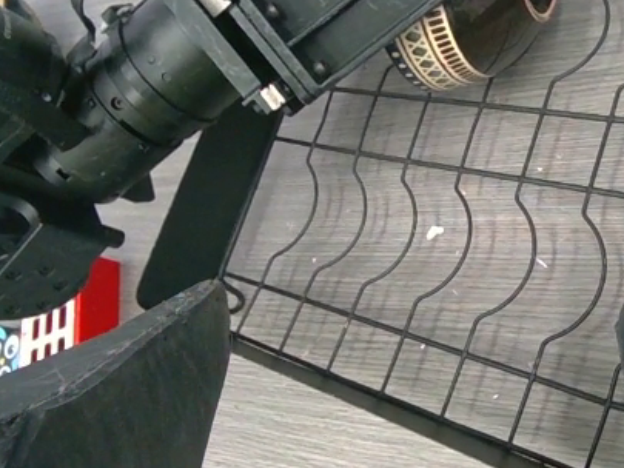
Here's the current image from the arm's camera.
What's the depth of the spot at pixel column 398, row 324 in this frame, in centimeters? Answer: 36.2 centimeters
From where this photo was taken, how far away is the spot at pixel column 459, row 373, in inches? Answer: 13.1 inches
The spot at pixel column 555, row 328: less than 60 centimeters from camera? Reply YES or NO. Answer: YES
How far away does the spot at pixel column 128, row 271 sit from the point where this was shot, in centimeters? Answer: 51.9 centimeters
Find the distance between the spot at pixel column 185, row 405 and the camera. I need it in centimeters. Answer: 13.0 centimeters
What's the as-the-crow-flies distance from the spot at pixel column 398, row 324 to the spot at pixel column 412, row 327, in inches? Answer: 0.3 inches
